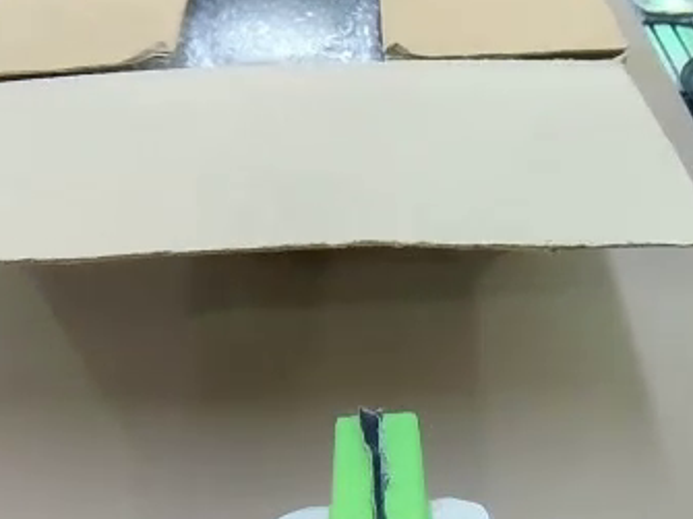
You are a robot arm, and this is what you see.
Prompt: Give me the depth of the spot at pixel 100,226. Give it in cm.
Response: around 26.5 centimeters

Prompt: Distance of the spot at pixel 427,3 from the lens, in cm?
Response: around 37.2 centimeters

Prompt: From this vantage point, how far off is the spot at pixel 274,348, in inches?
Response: around 14.2 inches

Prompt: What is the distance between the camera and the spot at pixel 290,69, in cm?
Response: around 33.7 centimeters

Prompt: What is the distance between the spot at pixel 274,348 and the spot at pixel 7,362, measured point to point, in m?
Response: around 0.139 meters

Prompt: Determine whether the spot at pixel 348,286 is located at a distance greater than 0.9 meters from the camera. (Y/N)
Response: N

